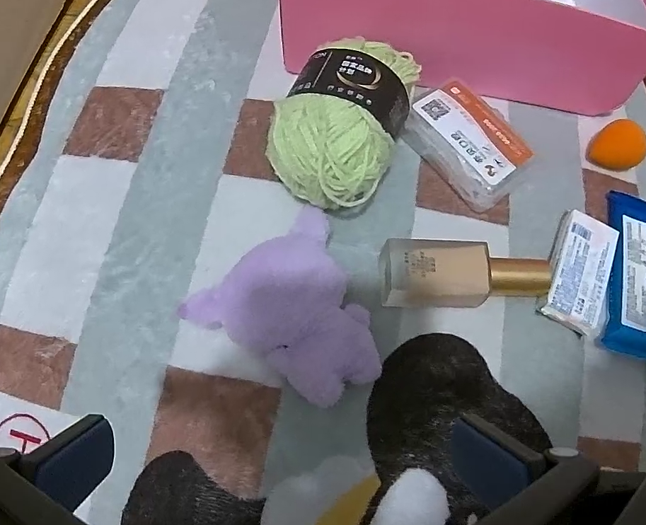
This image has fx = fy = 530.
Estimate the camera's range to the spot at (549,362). Roughly 32 centimetres.
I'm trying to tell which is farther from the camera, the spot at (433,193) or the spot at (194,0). Looks like the spot at (194,0).
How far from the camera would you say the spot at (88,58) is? Approximately 40 centimetres.
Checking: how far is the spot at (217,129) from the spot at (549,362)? I get 28 centimetres.
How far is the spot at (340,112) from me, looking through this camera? About 29 centimetres.
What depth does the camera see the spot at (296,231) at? Roughly 33 centimetres from the viewpoint.
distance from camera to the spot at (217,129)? I'd estimate 37 centimetres.
